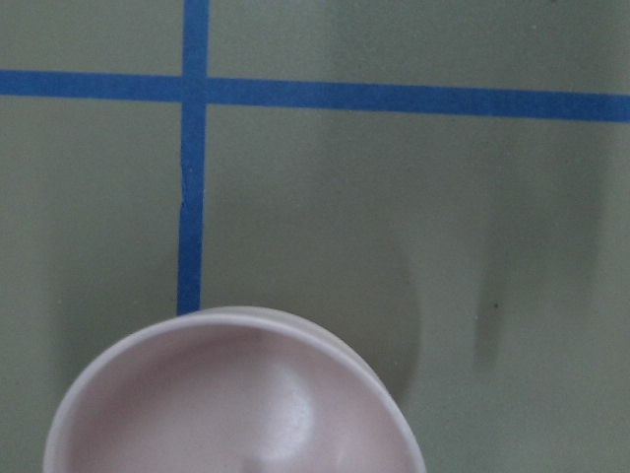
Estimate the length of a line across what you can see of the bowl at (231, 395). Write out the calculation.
Real span ~ 9.8 cm
Opposite edges: (69, 390), (387, 390)
Span in pixels = 387 - 69 = 318 px
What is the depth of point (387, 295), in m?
0.189
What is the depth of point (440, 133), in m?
0.179
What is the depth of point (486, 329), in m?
0.188
